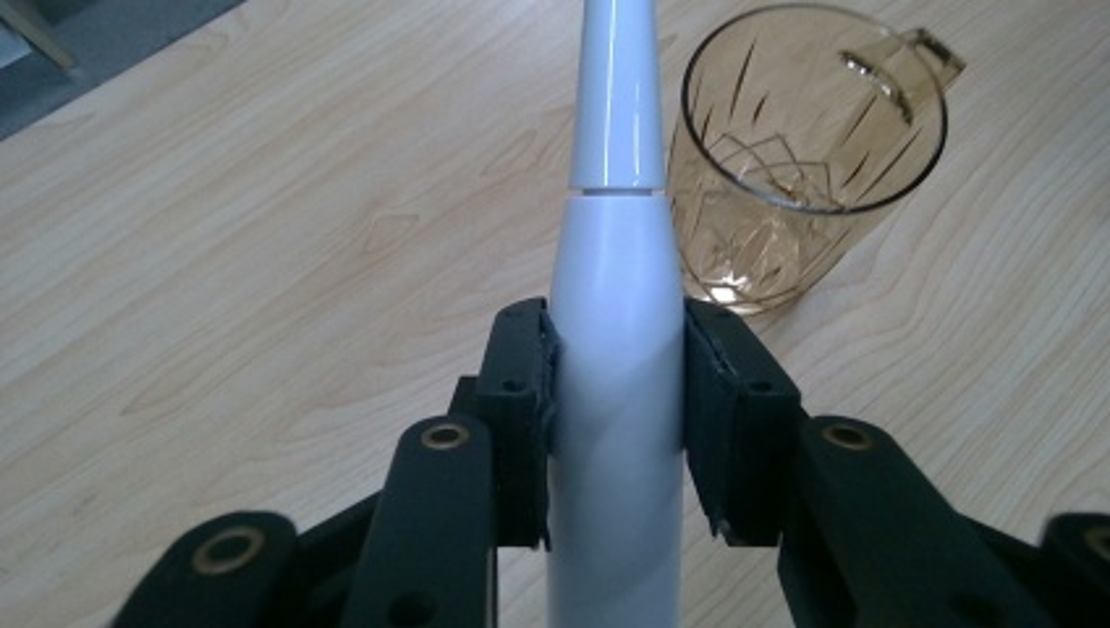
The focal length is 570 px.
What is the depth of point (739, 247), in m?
0.19
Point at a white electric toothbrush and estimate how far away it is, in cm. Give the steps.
Position in the image: (619, 283)
Opposite edges: (553, 314), (681, 314)
Size in pixels = 681 - 553 = 128 px
Physical size ~ 2.1 cm
Distance from the camera = focal length * physical size / size in pixels = 570 * 2.1 / 128 = 9.4 cm
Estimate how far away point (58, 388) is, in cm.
25.6
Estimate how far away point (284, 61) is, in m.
0.32
